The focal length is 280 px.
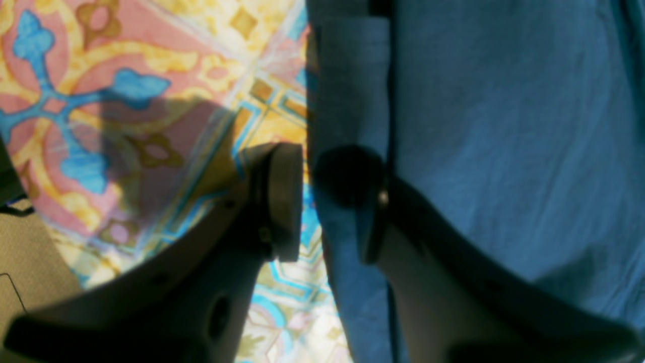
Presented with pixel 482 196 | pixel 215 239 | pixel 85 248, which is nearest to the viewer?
pixel 215 239

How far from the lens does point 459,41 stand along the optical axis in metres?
0.12

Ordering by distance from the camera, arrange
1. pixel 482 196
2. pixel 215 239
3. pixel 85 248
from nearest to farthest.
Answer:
1. pixel 215 239
2. pixel 85 248
3. pixel 482 196

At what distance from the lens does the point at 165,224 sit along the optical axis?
0.336 feet

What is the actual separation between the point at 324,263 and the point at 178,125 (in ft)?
0.27

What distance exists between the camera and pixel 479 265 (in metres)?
0.06

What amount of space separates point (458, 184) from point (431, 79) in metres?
0.05

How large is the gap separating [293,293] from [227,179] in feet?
0.21

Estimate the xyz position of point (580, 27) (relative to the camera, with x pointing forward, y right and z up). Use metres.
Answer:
(0.135, 0.129, 0.077)

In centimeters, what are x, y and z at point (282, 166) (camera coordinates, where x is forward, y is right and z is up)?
(8.4, -1.2, 0.5)

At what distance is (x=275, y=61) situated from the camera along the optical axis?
3.78 inches

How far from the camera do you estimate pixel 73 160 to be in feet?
0.29

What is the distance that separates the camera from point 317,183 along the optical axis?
10.6cm

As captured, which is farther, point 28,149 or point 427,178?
point 427,178

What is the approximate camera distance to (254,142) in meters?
0.10

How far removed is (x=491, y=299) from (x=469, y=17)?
0.387 ft

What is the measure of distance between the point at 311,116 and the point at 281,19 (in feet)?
0.11

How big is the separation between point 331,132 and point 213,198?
5.1cm

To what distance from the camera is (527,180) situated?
14.3 centimetres

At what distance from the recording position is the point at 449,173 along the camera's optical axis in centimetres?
12.7

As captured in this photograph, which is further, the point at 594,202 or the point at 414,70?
the point at 594,202

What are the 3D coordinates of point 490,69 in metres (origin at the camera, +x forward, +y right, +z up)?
(0.118, 0.073, 0.048)

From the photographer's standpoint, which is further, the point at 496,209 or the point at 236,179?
the point at 496,209
